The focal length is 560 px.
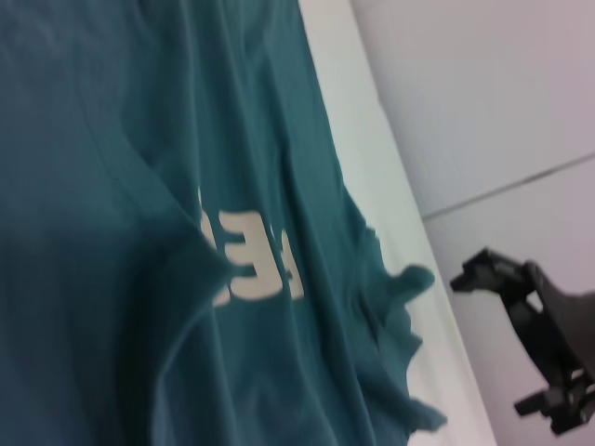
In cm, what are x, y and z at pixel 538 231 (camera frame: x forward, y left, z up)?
(84.7, -36.7, -0.7)

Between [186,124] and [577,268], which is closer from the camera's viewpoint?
[186,124]

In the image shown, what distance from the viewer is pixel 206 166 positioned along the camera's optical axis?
33.3 cm

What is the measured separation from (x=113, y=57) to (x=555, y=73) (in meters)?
0.759

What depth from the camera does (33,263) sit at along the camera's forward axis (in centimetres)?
19.0

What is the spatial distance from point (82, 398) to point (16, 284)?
0.149ft

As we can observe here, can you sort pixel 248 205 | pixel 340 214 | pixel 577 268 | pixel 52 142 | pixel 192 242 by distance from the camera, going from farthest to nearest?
pixel 577 268, pixel 340 214, pixel 248 205, pixel 192 242, pixel 52 142

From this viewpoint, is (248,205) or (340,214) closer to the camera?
(248,205)

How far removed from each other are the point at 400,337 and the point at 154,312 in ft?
1.124

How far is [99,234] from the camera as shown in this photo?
0.758 ft

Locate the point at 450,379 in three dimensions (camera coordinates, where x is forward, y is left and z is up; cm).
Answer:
(69.5, -19.4, -18.6)

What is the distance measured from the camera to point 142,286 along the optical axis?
0.788ft

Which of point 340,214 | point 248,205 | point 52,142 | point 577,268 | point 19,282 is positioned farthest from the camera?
point 577,268

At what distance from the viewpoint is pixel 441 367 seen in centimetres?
67.8

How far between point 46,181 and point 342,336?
0.229 meters

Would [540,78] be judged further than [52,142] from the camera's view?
Yes

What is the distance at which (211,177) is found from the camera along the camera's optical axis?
333mm

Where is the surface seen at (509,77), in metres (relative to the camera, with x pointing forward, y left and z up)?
(0.883, -0.336, 0.231)

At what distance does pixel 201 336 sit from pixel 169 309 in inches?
0.70

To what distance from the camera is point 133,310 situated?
0.757ft

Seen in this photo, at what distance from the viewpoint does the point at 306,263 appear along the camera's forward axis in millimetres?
399

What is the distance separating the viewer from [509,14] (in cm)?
89.0

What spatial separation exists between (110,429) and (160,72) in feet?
0.632
